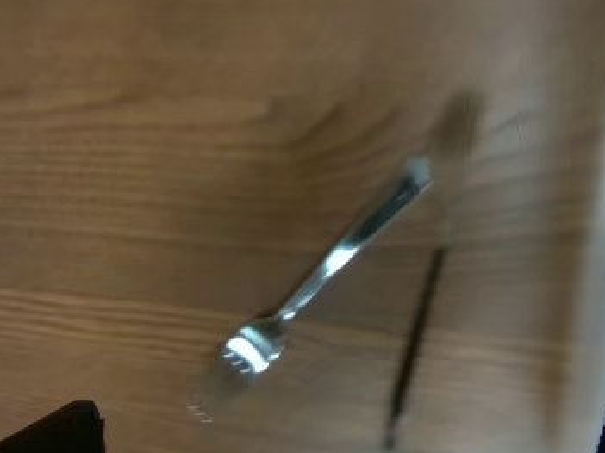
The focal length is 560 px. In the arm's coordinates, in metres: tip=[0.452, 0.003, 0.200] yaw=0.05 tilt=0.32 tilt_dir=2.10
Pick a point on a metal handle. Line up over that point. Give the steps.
Metal handle: pixel (411, 185)
Where the gripper would land: (412, 227)
Offset right in the picture ≈ -0.002 m
Offset up in the picture ≈ 0.023 m
Picture right, in the arm's axes = (cos(yaw), sin(yaw)) = (cos(0.05), sin(0.05)) = (0.999, 0.050)
Picture up, in the arm's axes = (-sin(yaw), cos(yaw)) = (-0.050, 0.999)
Move = offset right × picture right + offset up × picture up = -0.002 × (0.999, 0.050) + 0.023 × (-0.050, 0.999) = (-0.003, 0.023) m
Goal = tip + move = (0.452, 0.003) + (-0.003, 0.023) = (0.449, 0.026) m
Length of the move = √((-0.003)² + 0.023²) = 0.023 m
Already lined up (within 0.02 m)? 0.023 ≥ 0.02, so no
